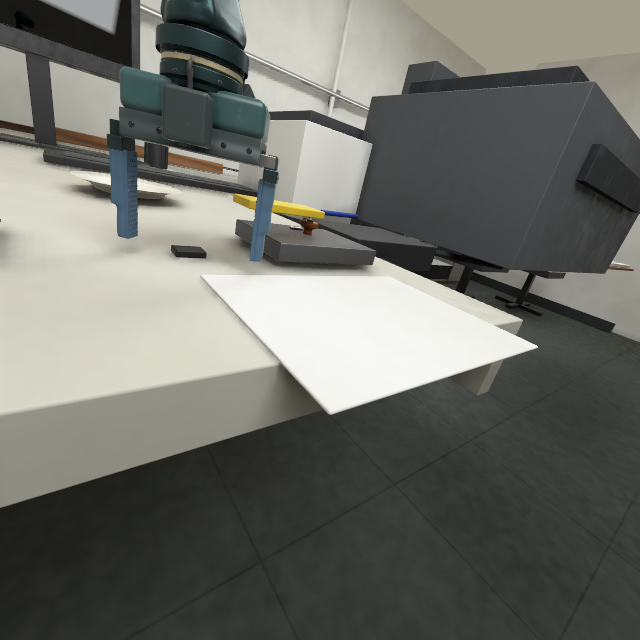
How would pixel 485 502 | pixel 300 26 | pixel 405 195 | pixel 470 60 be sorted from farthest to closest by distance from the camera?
pixel 470 60, pixel 300 26, pixel 485 502, pixel 405 195

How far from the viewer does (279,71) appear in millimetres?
3032

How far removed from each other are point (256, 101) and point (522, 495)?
145.7 cm

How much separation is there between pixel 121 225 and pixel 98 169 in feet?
2.43

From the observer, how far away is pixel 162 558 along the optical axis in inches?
30.10

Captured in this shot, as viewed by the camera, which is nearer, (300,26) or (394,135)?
(394,135)

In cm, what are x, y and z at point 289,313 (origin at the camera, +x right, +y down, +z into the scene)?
(-2.4, -0.5, 25.8)

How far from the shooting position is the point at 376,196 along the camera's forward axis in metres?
1.10

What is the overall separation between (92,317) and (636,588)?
4.960 feet

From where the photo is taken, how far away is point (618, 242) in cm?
121.9

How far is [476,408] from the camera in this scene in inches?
65.12

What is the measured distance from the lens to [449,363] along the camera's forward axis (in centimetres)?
23.6

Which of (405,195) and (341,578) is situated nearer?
(341,578)

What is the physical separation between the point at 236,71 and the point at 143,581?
3.126ft

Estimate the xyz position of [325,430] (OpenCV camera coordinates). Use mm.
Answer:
(21, 431, 1274)

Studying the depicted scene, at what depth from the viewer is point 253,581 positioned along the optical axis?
761mm

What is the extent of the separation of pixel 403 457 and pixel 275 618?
678mm

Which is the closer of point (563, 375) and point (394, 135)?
point (394, 135)

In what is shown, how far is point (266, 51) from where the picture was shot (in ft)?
9.85

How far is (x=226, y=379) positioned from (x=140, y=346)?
0.05 meters

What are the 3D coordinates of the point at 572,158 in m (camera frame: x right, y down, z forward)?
(0.558, -0.357, 0.721)

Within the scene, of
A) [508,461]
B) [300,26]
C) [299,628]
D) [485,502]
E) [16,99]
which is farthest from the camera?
[300,26]

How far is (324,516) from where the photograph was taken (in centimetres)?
94.6
